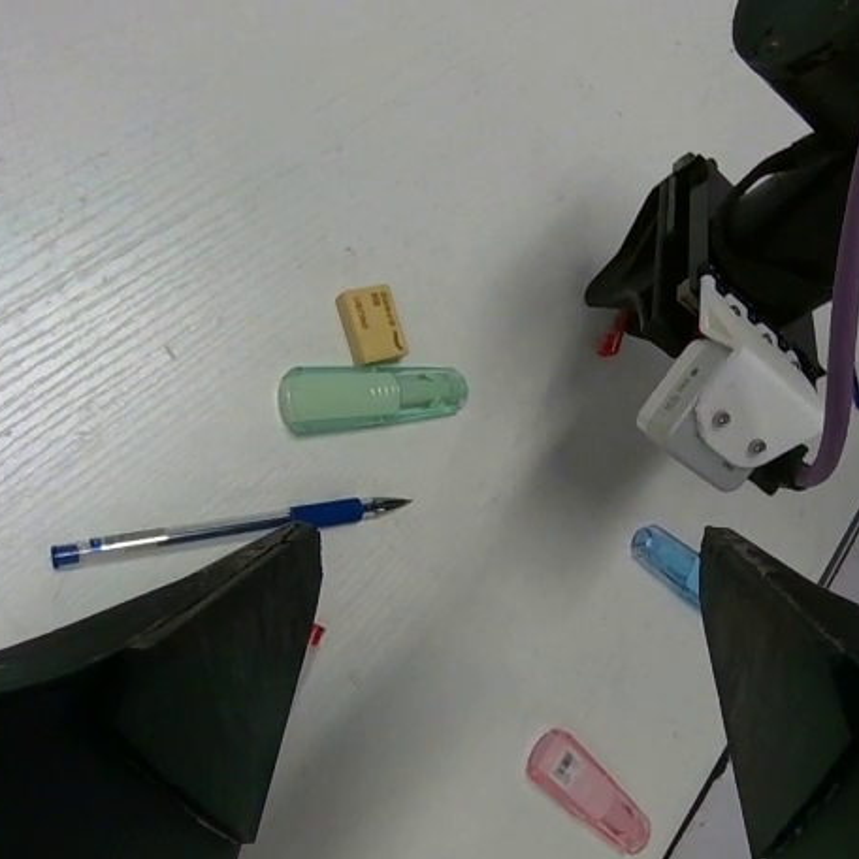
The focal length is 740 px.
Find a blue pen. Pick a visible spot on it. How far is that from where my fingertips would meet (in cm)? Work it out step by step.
Where the fingertips would meet: at (505, 542), depth ≈ 14.9 cm
Blue pen: at (330, 513), depth ≈ 30.9 cm
Ahead = object depth − fingertip depth = 30.9 − 14.9 = 16.0 cm
Right of the fingertips ≈ -7.9 cm
Down from the fingertips ≈ 0.6 cm
Distance = √(ahead² + right² + down²) = √(16.0² + (-7.9)² + 0.6²) = 17.9 cm
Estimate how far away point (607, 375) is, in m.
0.408
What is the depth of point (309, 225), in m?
0.322
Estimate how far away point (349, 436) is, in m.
0.323
